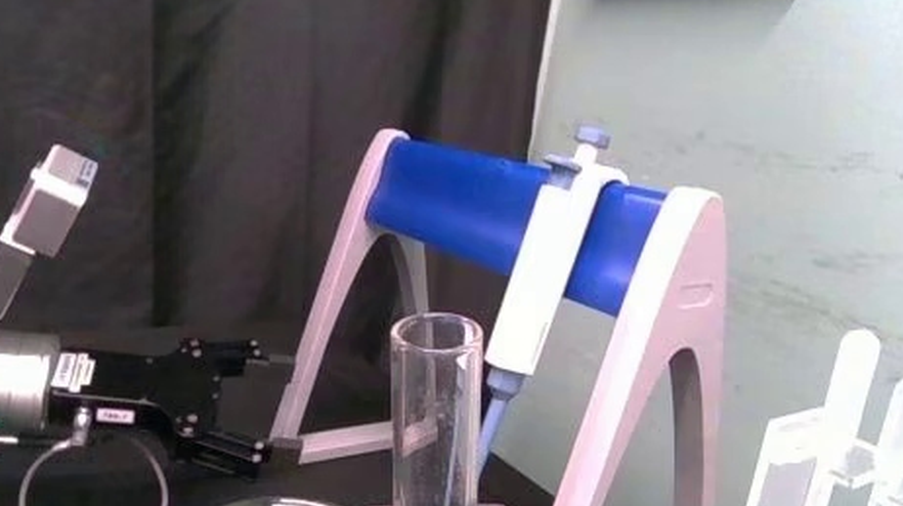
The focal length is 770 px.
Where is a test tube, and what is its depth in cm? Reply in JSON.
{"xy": [425, 479], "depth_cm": 13.7}
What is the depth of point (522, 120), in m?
1.009
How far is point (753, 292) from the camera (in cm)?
77.6
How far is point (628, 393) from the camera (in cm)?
37.6
